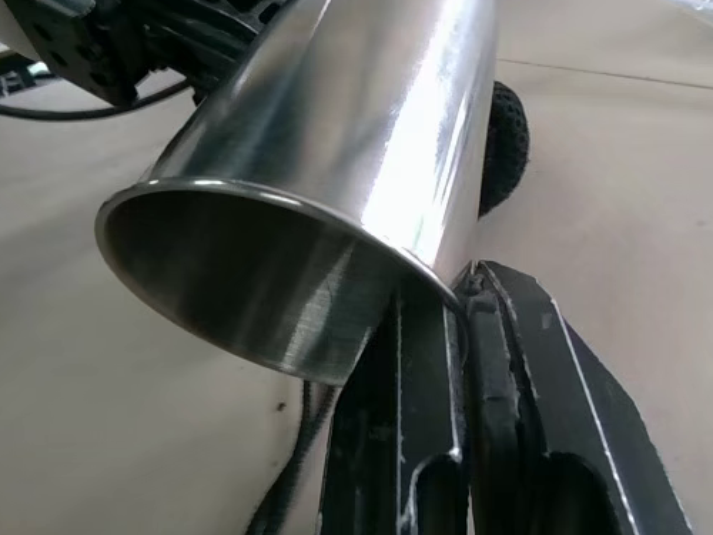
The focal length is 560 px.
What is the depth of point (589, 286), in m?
0.14
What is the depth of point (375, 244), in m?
0.07
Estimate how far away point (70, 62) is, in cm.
14.8
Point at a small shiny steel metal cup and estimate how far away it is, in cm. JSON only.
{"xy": [317, 184], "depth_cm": 7.1}
